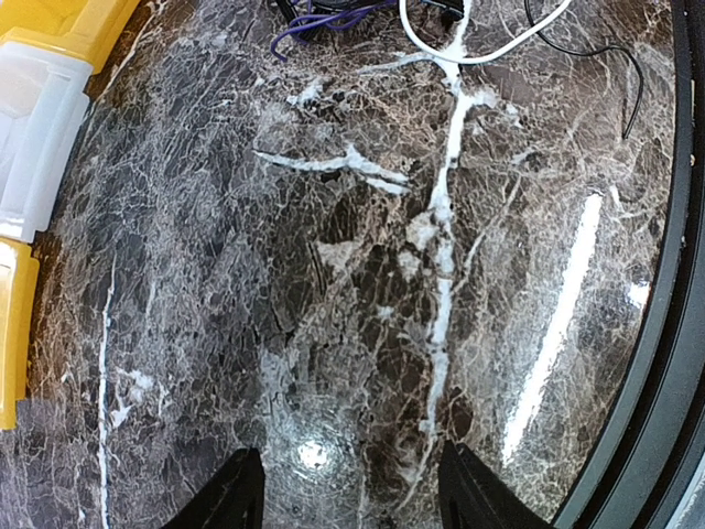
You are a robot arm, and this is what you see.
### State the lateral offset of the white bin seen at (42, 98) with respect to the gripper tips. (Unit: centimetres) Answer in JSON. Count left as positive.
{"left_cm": 19.1}

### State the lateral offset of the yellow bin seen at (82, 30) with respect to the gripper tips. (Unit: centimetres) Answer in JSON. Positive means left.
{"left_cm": 17.5}

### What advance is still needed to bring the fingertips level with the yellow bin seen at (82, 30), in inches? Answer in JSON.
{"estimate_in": 6.2}

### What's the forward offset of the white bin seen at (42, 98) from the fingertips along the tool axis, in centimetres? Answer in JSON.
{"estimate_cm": 13.2}

